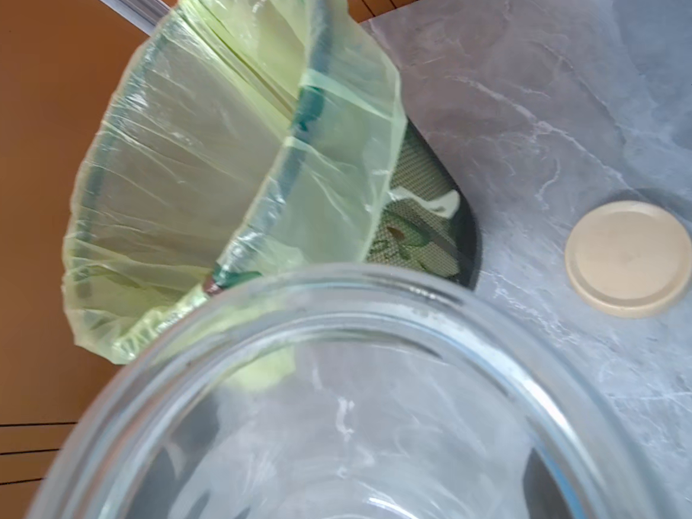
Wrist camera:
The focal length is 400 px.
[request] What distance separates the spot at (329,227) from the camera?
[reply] The distance from the camera to the spot at (329,227) is 16.7cm.
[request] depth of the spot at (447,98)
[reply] The spot at (447,98) appears at a camera distance of 45.1cm.
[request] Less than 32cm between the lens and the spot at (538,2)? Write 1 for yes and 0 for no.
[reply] 0
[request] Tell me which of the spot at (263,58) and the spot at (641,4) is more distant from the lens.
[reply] Given the spot at (263,58) and the spot at (641,4), the farther one from the lens is the spot at (641,4).
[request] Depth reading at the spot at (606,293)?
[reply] The camera sees the spot at (606,293) at a depth of 30.0cm.
